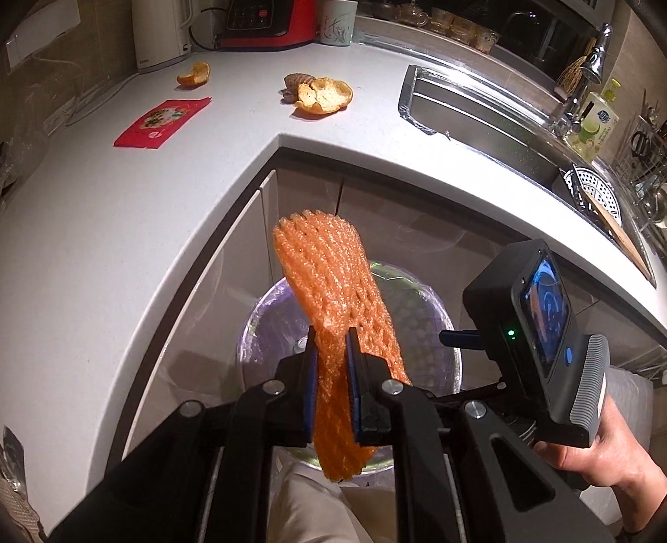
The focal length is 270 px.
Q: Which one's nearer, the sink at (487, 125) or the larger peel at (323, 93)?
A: the larger peel
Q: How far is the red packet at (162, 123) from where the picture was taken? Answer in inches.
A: 9 in
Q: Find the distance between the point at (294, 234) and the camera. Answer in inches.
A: 5 in
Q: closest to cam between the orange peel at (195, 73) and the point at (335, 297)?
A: the point at (335, 297)
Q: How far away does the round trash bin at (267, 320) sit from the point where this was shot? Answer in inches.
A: 12 in
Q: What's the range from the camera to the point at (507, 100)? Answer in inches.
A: 19 in
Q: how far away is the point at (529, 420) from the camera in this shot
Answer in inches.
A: 4 in
